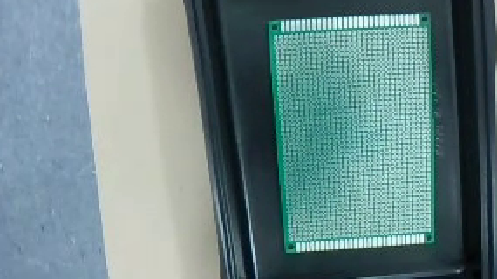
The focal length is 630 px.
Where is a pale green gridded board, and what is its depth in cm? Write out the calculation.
Position in the image: (353, 77)
Edges: (348, 16), (362, 248)
Span in pixels = √((362 − 348)² + (248 − 16)²) = 232 px
True span ≈ 11.9 cm
Depth = focal length × true span ÷ span in pixels = 630 × 11.9 ÷ 232 = 32.3 cm
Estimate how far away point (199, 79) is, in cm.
27.5
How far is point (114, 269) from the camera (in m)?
0.340
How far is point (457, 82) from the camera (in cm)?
29.9
